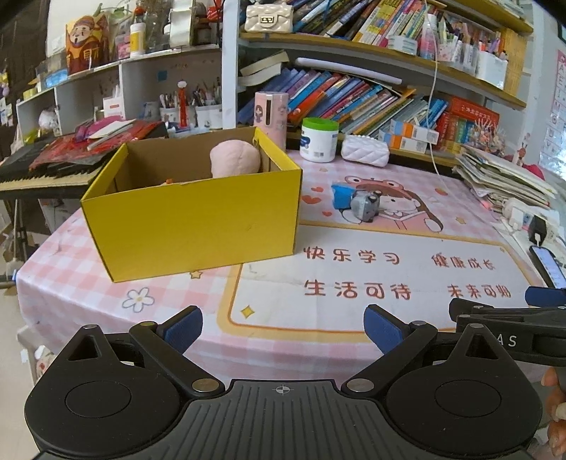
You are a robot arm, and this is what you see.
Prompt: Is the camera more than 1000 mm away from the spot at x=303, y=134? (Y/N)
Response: N

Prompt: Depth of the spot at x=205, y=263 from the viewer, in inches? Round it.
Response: 12 in

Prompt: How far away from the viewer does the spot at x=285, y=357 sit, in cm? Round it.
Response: 24 cm

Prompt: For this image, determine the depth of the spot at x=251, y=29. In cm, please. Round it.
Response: 52 cm

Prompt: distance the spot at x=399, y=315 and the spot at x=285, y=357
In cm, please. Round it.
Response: 14 cm

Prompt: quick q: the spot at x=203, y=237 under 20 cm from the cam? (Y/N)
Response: N

